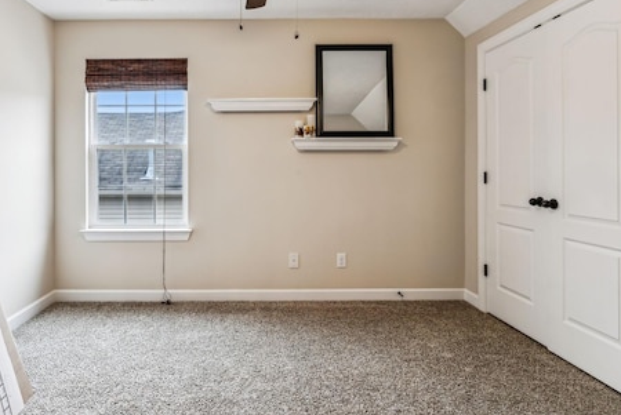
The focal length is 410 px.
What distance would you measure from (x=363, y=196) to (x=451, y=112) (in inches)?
41.8

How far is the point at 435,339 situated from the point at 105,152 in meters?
3.02

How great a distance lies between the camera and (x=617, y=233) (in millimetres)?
2337

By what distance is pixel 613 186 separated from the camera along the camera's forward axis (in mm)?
2331

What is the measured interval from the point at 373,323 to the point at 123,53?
303 centimetres

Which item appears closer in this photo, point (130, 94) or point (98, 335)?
point (98, 335)

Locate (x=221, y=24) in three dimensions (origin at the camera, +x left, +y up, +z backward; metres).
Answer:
(0.78, 1.60, -3.36)

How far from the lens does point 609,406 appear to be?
2265mm

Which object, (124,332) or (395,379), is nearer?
(395,379)

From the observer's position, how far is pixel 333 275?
12.0 feet

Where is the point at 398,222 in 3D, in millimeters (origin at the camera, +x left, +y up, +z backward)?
(-744, -118, -3692)

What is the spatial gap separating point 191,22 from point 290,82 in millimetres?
1009

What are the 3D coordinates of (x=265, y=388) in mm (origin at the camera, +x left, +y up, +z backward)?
(250, -950, -2231)

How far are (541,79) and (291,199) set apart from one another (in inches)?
78.5

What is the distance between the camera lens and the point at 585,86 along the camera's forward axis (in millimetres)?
2453

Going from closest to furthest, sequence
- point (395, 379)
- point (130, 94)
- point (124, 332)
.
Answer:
point (395, 379) < point (124, 332) < point (130, 94)

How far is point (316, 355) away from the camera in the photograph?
8.62 feet

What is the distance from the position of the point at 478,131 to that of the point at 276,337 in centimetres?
229

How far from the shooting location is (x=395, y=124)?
360 centimetres

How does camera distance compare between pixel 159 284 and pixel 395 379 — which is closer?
pixel 395 379

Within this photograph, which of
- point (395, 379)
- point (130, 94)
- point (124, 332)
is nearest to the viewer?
point (395, 379)

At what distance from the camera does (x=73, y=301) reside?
11.1 feet

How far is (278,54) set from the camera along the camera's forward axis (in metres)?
3.44
